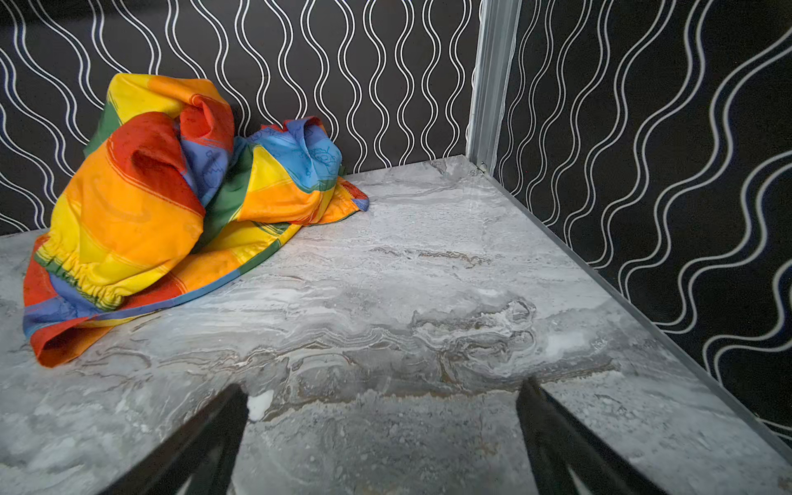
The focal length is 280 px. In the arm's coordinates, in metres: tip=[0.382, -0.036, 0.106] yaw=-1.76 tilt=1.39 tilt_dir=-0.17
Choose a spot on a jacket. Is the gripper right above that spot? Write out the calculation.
Jacket: at (163, 205)
Going straight down, the gripper lands at: (392, 488)
Error right in the picture ≈ -0.182 m
Error up in the picture ≈ 0.159 m
Picture right, in the arm's axes = (cos(yaw), sin(yaw)) = (cos(-1.76), sin(-1.76)) = (-0.188, -0.982)
Picture up, in the arm's axes = (-sin(yaw), cos(yaw)) = (0.982, -0.188)
Move = error right · picture right + error up · picture up = -0.182 · (-0.188, -0.982) + 0.159 · (0.982, -0.188) = (0.190, 0.149) m
Target = tip + move = (0.382, -0.036) + (0.190, 0.149) = (0.572, 0.113) m
Length of the move = √(0.190² + 0.149²) = 0.241 m
Lined up (within 0.02 m)? 0.241 ≥ 0.02, so no
